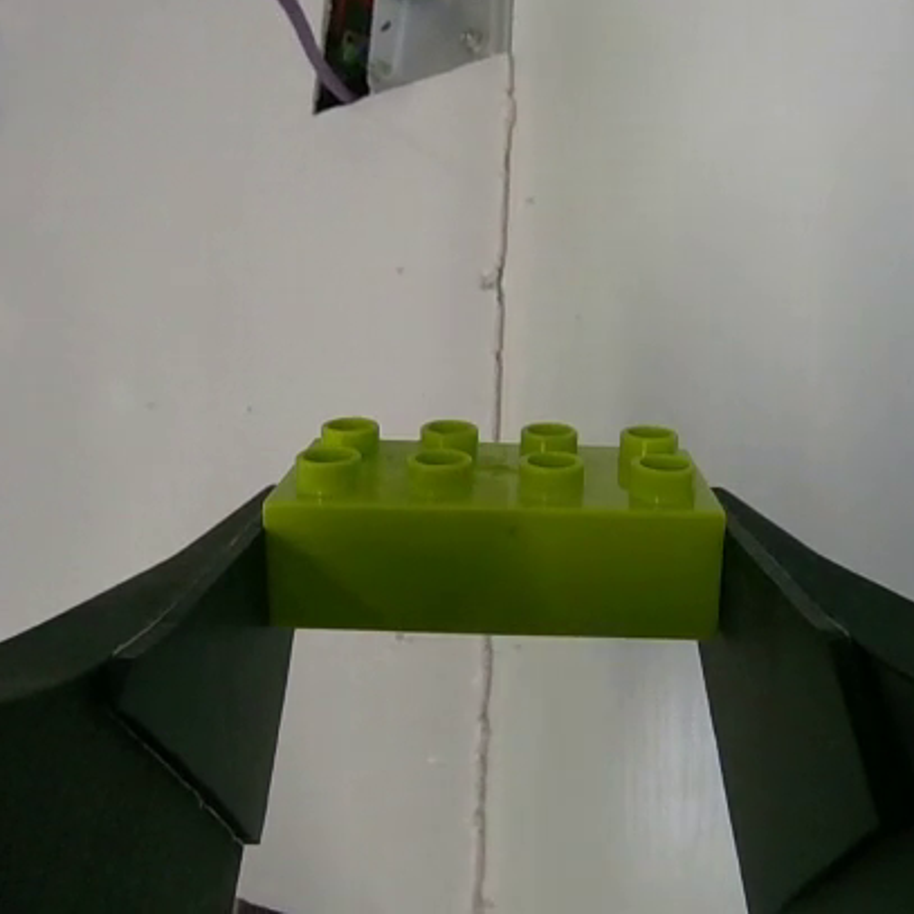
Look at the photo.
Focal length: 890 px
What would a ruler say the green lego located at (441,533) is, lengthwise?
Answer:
It comes to about 6.3 cm.
